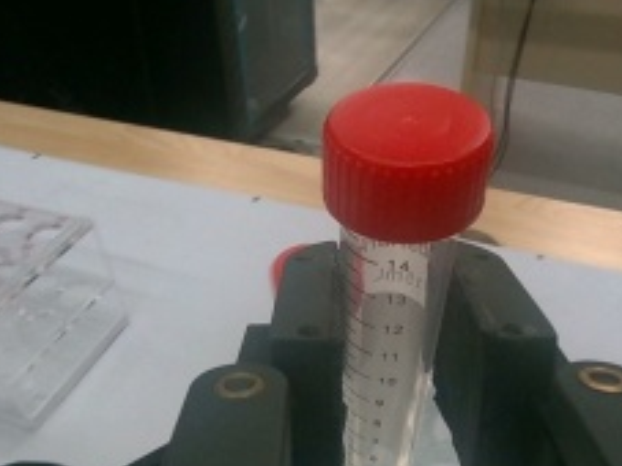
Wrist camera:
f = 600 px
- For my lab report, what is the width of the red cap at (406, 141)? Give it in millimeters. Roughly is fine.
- It's about 17 mm across.
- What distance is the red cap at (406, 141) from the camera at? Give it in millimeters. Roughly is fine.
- The camera is 59 mm from the red cap at (406, 141).
